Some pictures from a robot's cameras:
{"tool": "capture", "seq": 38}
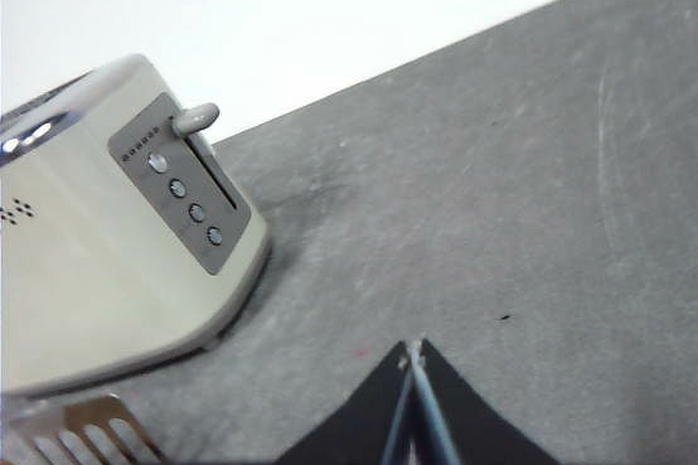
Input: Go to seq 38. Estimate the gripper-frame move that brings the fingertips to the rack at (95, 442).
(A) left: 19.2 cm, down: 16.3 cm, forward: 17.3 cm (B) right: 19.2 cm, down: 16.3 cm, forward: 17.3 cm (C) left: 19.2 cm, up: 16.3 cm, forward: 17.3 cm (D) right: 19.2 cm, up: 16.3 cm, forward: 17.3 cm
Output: A
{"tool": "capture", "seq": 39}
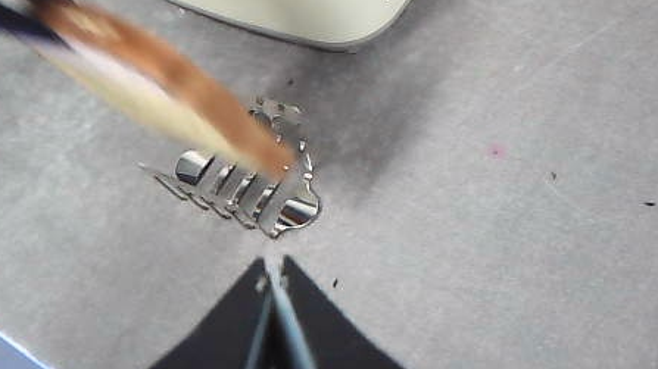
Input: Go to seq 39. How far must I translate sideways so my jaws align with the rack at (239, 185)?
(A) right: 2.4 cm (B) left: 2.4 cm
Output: B
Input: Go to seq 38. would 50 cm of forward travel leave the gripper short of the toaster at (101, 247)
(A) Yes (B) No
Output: B
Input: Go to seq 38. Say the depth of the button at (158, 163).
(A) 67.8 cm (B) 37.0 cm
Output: B
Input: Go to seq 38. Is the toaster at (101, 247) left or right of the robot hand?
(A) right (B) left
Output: B
